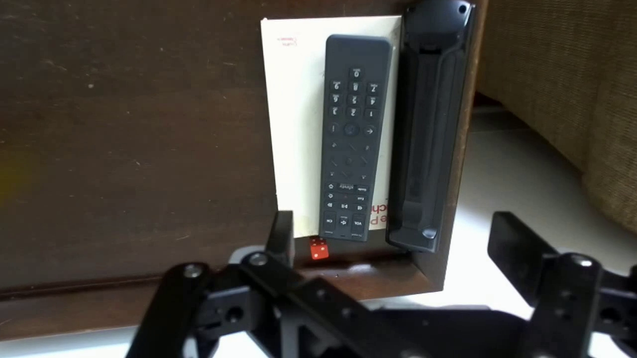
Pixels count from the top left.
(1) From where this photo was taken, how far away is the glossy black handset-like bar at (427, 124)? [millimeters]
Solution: It's roughly 273 millimeters from the lens.
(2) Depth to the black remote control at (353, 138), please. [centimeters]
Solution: Roughly 28.0 centimeters from the viewpoint.
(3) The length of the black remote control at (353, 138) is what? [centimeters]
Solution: Looks like 17.0 centimeters.
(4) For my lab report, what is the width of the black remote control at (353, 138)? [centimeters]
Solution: The black remote control at (353, 138): about 4.5 centimeters.
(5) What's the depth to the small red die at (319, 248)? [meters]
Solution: Around 0.346 meters.
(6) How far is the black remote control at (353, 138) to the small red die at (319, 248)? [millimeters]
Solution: That's roughly 120 millimeters.
